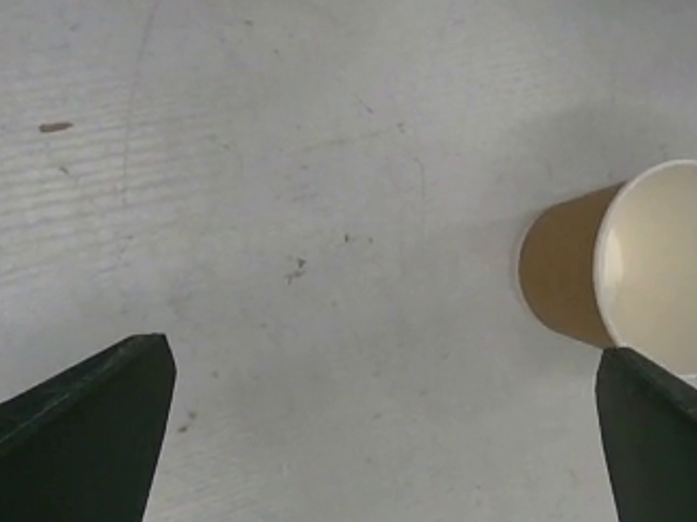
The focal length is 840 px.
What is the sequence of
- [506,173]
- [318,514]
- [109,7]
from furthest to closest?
[506,173], [318,514], [109,7]

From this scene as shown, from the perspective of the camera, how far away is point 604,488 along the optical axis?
1.374 feet

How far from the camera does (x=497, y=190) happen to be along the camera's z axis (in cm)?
39.9

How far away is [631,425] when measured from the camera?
12.4 cm

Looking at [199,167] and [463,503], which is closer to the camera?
[199,167]

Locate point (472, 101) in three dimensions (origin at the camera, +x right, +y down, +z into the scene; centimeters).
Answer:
(5.9, -7.6, 39.5)

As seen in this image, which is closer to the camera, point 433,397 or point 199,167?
point 199,167

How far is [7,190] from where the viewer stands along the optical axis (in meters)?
0.334

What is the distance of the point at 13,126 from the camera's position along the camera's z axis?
0.334 m

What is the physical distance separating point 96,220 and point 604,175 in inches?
9.58

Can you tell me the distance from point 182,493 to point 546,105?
0.246m

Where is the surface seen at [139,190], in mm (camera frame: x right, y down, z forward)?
(-85, -29, 349)

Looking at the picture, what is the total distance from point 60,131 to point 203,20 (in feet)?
0.244

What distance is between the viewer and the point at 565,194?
412mm

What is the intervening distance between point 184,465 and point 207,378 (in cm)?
3.7

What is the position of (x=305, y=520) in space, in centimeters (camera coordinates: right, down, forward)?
(-1.8, 11.5, 37.1)

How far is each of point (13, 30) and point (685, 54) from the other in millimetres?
325

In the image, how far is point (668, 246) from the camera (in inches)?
15.35

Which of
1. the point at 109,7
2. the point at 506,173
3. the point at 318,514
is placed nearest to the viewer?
the point at 109,7

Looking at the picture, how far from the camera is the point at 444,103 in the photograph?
39.1 cm

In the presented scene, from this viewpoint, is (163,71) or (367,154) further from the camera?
(367,154)

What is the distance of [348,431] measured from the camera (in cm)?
37.7
